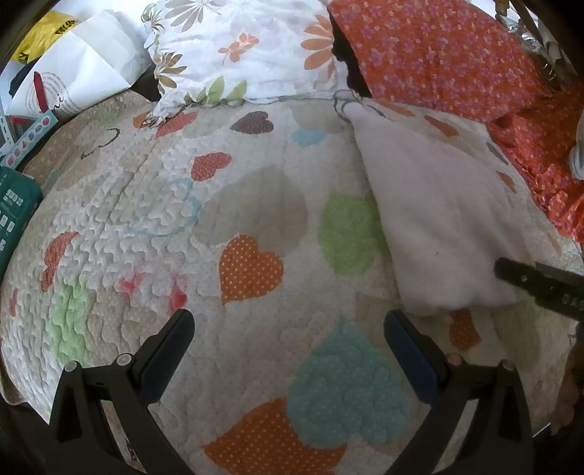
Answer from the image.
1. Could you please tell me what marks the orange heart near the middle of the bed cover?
It is covered with small, pale dots.
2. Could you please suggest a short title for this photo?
Robot Grippers Over a Bed
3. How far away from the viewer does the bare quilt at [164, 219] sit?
214 millimeters
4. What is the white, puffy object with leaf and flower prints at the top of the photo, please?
It appears to be a pillow.
